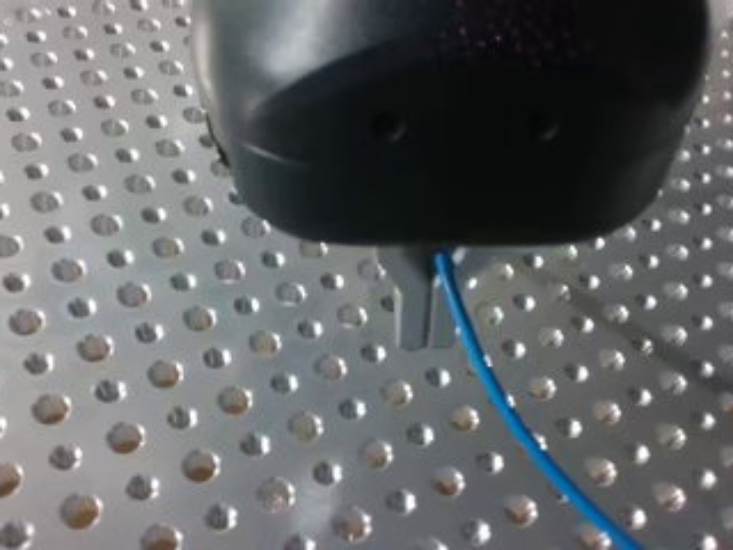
Checking: how far is the spot at pixel column 120, row 37 from my camera right now? Answer: approximately 27.4 centimetres
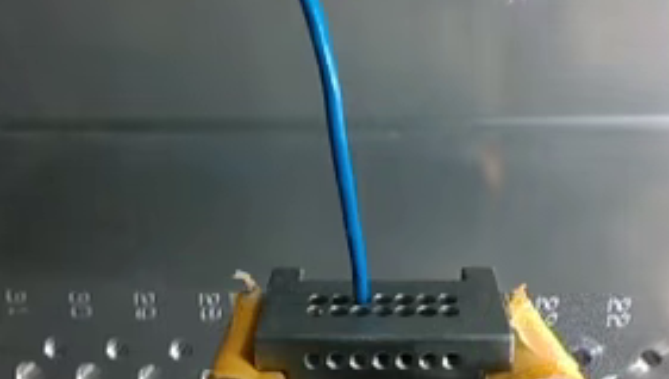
Checking: how far is the smooth plate at pixel column 601, row 208 from my camera right now? Answer: approximately 19.4 centimetres
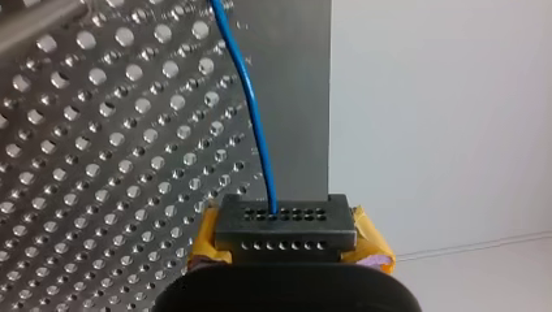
Checking: how far is the spot at pixel column 457, row 82 from my camera right now? Answer: approximately 95.0 centimetres
